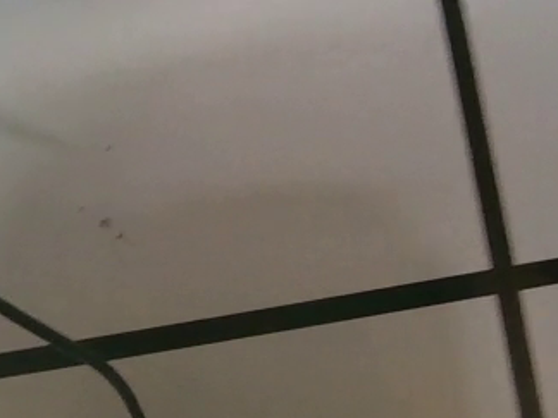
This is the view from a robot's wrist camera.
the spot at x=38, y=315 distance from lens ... 103 mm
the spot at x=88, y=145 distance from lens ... 105 mm
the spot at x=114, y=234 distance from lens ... 105 mm
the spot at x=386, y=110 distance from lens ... 112 mm
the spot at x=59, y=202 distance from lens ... 104 mm
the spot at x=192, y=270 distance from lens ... 106 mm
